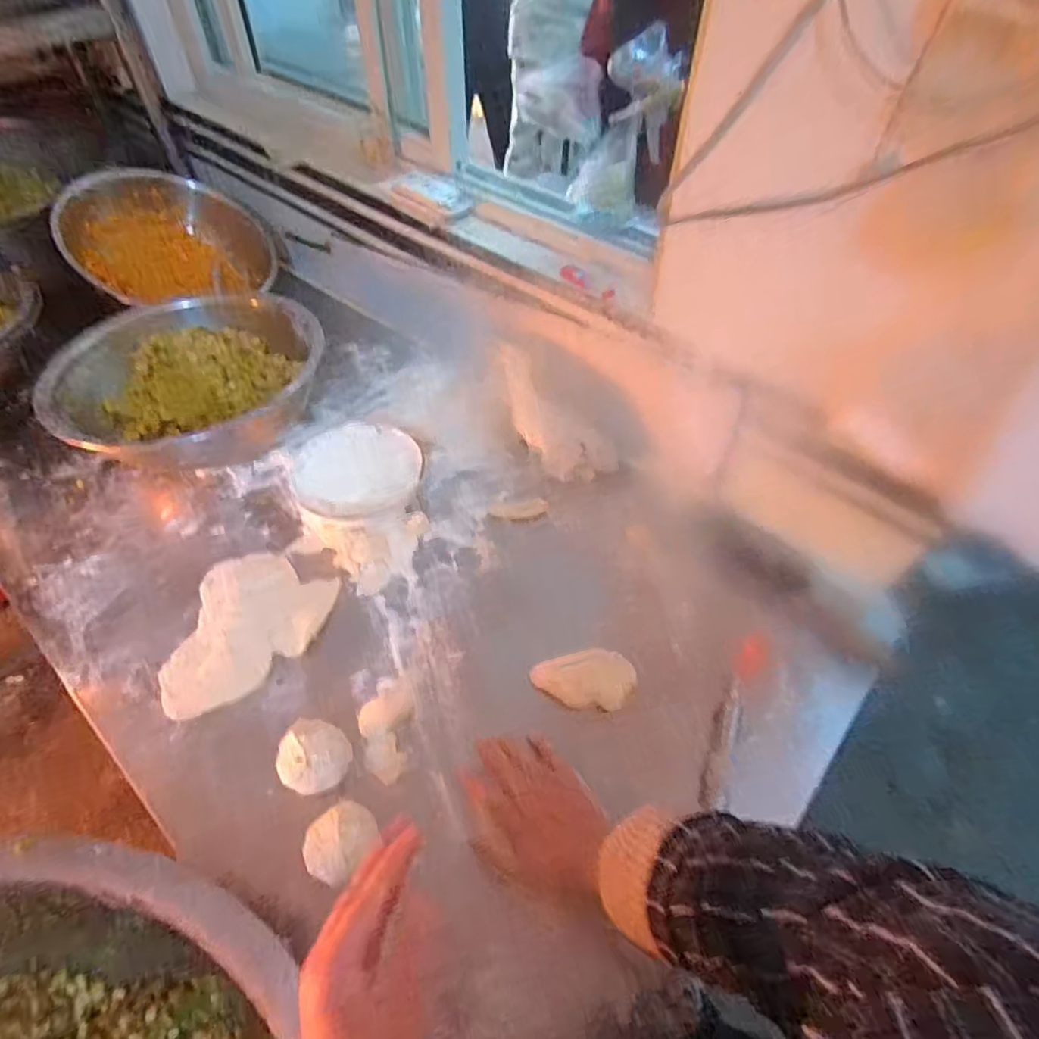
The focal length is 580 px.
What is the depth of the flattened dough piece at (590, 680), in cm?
64.5
